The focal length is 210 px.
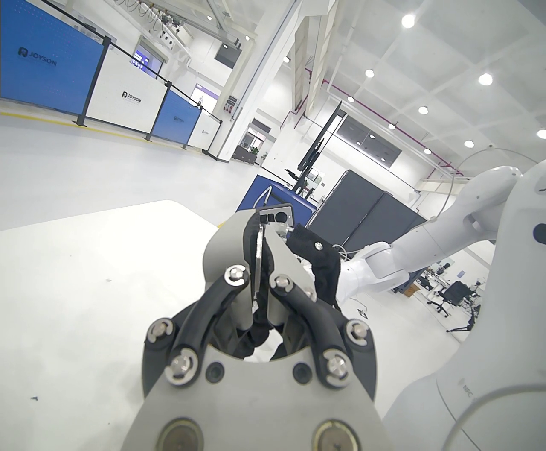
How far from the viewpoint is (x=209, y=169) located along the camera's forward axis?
4692 mm

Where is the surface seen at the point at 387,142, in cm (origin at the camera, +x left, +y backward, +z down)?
(-388.1, -609.7, -267.0)

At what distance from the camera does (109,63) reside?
2.51m

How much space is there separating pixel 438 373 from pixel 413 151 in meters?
7.50

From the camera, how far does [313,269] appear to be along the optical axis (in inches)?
7.11

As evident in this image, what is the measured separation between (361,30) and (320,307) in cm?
562.9

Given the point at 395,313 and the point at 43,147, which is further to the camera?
the point at 395,313

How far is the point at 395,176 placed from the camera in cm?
623.8

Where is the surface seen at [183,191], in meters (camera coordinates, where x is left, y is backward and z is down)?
(1.047, -2.728, -0.509)

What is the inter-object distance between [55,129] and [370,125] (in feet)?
23.60

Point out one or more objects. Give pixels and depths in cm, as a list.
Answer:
- thin flat metal key (258, 256): 11.6 cm

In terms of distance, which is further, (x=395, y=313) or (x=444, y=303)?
(x=444, y=303)

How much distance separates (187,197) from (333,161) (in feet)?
17.22

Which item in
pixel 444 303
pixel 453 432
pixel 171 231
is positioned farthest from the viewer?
pixel 444 303

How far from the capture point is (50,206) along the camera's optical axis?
1.20 meters

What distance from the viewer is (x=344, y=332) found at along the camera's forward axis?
7.3cm

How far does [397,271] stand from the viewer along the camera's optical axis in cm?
47.2

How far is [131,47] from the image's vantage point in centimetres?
445.3
